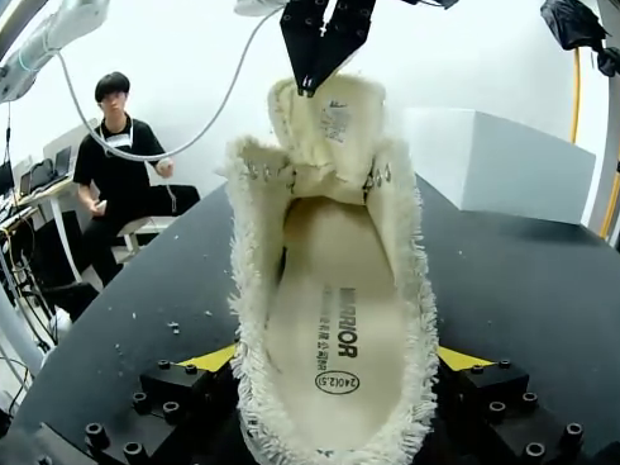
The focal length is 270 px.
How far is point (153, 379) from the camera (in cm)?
6.3
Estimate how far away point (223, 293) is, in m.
0.17
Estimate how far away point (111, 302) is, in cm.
15.2
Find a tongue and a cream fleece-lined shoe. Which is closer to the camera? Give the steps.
Tongue: pixel (325, 123), depth: about 14.6 cm
Cream fleece-lined shoe: pixel (337, 361), depth: about 10.4 cm
Depths: 10.4 < 14.6
Closer: cream fleece-lined shoe
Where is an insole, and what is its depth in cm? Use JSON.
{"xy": [337, 330], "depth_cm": 11.9}
